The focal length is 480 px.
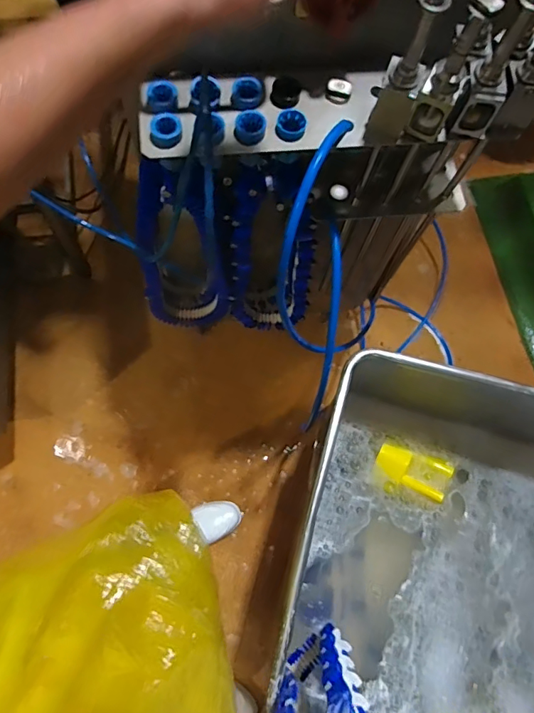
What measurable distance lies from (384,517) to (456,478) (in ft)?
0.657

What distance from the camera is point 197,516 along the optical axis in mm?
1334

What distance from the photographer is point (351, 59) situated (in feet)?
2.020

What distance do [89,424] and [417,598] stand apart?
1.036 m

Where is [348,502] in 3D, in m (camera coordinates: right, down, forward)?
(0.186, 0.336, 1.092)

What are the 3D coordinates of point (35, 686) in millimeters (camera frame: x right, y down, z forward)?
(-104, 147, 209)

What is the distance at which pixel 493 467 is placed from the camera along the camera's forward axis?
1163mm

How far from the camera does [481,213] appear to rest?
192.4 centimetres

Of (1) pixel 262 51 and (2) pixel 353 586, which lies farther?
(2) pixel 353 586

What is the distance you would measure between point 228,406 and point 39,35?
1.270 metres

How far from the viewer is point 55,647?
24.3 cm

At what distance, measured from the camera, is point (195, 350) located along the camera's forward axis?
155.5cm

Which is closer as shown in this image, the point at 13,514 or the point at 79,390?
the point at 13,514

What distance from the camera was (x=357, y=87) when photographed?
62.0 cm

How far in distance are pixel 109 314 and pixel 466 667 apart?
1418 millimetres

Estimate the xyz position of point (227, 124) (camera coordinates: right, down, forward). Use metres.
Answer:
(-0.049, -0.288, 0.595)

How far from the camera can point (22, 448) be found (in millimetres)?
1476

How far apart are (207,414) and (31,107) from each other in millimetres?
1260

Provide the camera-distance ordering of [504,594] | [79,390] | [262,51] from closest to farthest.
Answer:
[262,51]
[504,594]
[79,390]

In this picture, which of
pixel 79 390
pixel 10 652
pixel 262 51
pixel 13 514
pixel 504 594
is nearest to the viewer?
pixel 10 652

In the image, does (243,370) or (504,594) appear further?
(243,370)

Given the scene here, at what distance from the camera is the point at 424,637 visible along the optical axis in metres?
0.996

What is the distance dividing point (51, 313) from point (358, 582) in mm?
1268
